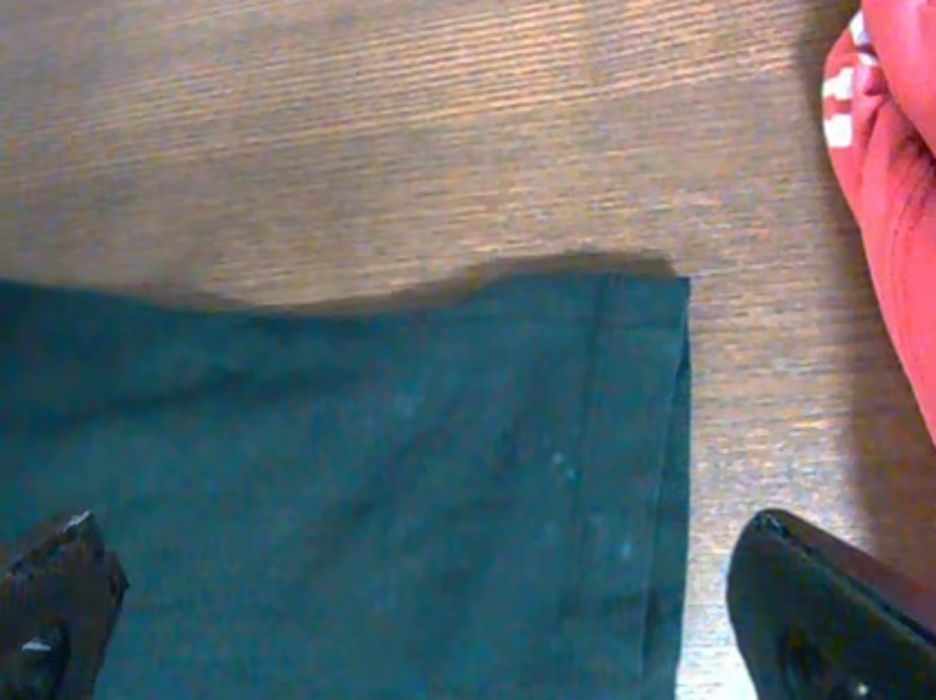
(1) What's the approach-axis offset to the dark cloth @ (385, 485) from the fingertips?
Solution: ~119 millimetres
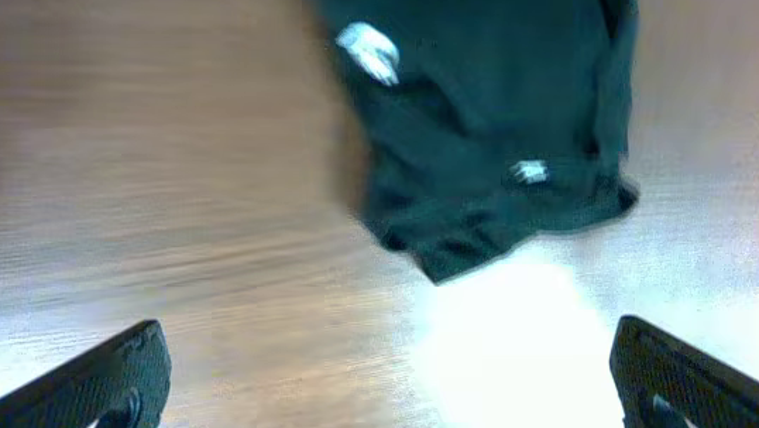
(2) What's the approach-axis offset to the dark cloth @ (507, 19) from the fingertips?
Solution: ~159 millimetres
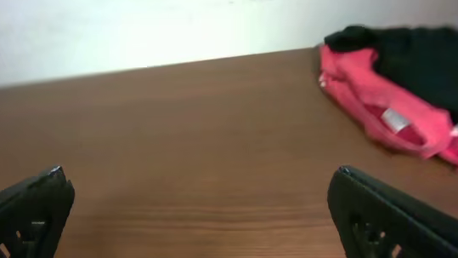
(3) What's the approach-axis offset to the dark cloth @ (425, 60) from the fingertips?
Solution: ~265 millimetres
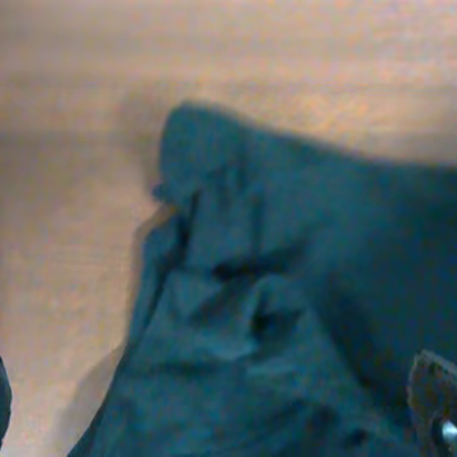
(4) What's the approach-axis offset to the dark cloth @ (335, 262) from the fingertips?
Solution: ~163 millimetres
